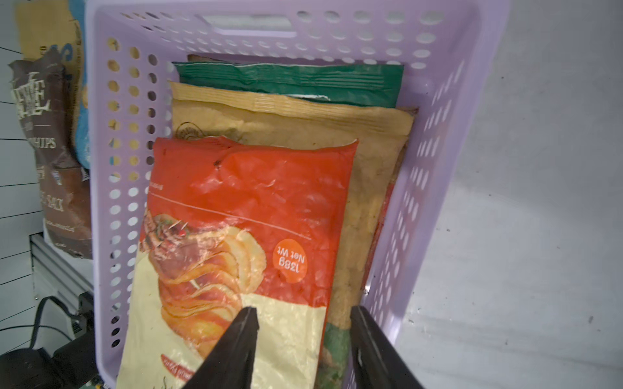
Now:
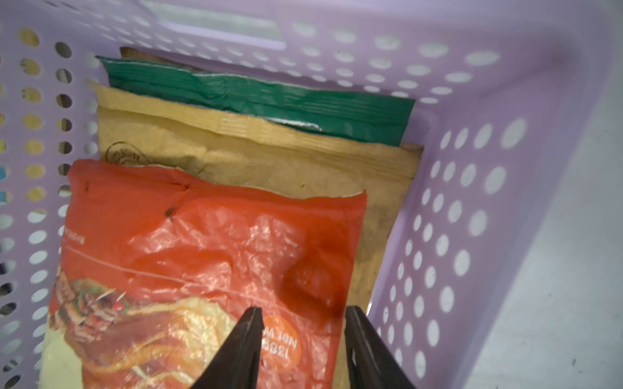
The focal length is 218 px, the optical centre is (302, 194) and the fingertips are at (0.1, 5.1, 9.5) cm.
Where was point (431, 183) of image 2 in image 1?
[423, 138]
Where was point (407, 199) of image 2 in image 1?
[406, 154]
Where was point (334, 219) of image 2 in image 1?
[332, 161]
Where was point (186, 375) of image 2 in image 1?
[225, 287]
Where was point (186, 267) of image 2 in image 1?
[227, 204]
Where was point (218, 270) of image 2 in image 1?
[249, 206]
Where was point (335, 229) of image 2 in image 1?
[332, 169]
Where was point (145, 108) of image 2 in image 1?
[203, 96]
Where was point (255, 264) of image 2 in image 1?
[275, 200]
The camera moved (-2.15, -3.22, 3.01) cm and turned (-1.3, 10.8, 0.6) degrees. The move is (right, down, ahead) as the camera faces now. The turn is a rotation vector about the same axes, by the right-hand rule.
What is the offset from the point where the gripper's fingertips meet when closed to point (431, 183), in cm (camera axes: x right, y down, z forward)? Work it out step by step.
Same point in image 1: (423, 138)
Lens distortion: small
With the camera's turn undone = (423, 138) rotated by (1.3, -10.8, -0.6) degrees = (374, 136)
Parallax in x = 374 - 431 = -57 px
Pixels from centre = 374 - 302 = 72 px
Depth = (focal length * move right - pixels from centre * move ahead) / parallax = (218 * (-2.15) - 72 * 3.01) / (-57) = (-468.7 - 216.72) / (-57) = -685.42 / (-57) = 12.0 cm
Right of the camera = (x - centre x) * depth / focal length = (431 - 302) * 12.0 / 218 = 7.1 cm
Down from the camera = (y - centre y) * depth / focal length = (183 - 194) * 12.0 / 218 = -0.6 cm
Offset = (right, down, depth) - fingertips = (7.1, -0.6, 12.0) - (0.1, 5.1, 9.5) = (7.0, -5.7, 2.5) cm
If I closed now, would that point be between the fingertips? no
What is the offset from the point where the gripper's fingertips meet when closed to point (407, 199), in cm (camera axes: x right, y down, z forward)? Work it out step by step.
Same point in image 1: (406, 154)
Lens distortion: small
With the camera's turn undone = (406, 154) rotated by (1.3, -10.8, -0.6) degrees = (359, 151)
Parallax in x = 359 - 407 = -48 px
Pixels from centre = 359 - 302 = 57 px
Depth = (focal length * move right - pixels from centre * move ahead) / parallax = (218 * (-2.15) - 57 * 3.01) / (-48) = (-468.7 - 171.57) / (-48) = -640.27 / (-48) = 13.3 cm
Right of the camera = (x - centre x) * depth / focal length = (407 - 302) * 13.3 / 218 = 6.4 cm
Down from the camera = (y - centre y) * depth / focal length = (199 - 194) * 13.3 / 218 = 0.3 cm
Offset = (right, down, depth) - fingertips = (6.4, 0.3, 13.3) - (0.1, 5.1, 9.5) = (6.3, -4.8, 3.8) cm
If I closed now, would that point be between the fingertips? no
